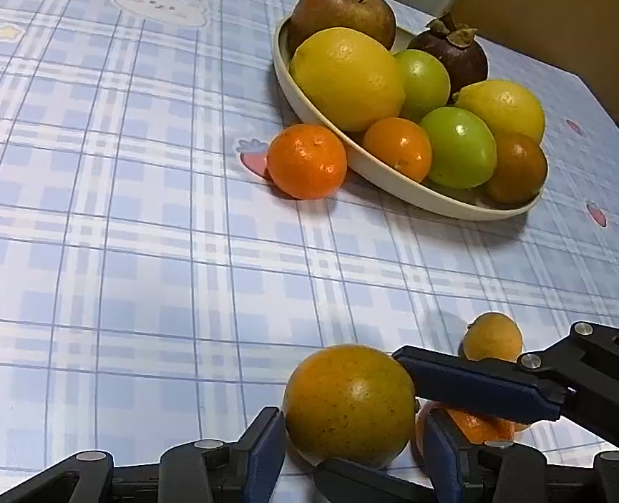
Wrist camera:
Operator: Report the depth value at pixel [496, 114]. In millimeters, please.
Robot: 306 millimeters.
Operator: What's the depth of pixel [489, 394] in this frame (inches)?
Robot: 6.1 inches.
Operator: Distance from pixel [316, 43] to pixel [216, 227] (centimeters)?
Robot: 10.8 centimeters.
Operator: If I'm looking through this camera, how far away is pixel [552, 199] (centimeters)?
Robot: 36.9 centimeters.
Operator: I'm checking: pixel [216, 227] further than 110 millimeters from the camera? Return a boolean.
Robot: True
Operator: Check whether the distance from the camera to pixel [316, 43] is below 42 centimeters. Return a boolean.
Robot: True
